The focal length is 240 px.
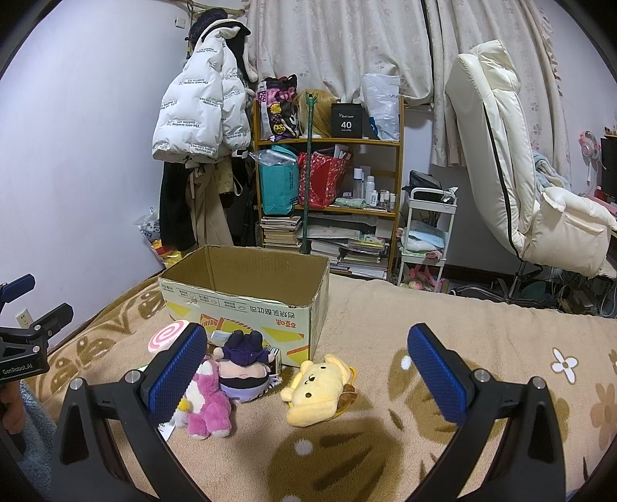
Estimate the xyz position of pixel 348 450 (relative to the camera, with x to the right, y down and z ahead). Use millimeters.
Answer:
(46, 219, 201)

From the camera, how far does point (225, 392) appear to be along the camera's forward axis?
9.56 inches

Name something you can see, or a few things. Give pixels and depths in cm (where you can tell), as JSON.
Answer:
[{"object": "yellow dog plush", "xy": [318, 390], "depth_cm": 23.9}, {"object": "purple-hooded plush", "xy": [243, 367], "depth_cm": 24.8}, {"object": "tan blanket", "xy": [443, 340]}, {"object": "pink plush", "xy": [210, 406], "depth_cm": 21.5}, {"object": "open cardboard box", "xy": [246, 305], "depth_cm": 27.9}]

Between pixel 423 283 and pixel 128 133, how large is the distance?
68.87 inches

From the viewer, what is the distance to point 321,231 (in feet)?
3.845

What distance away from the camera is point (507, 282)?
1.121m

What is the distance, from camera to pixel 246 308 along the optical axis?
281mm

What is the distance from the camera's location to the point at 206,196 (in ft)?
3.595

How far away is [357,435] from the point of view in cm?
21.7

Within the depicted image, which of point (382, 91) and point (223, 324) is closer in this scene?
point (223, 324)

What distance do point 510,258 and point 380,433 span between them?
1485 millimetres

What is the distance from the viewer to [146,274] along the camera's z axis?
1.171 m

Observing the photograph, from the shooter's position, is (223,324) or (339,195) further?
(339,195)

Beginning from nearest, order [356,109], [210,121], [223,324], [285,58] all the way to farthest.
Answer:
[223,324]
[210,121]
[356,109]
[285,58]

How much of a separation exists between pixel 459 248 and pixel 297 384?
1.335 meters

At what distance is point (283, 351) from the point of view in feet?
0.988

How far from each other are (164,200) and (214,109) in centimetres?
50.0

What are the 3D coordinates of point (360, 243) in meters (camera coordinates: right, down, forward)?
(0.259, -0.061, 1.132)
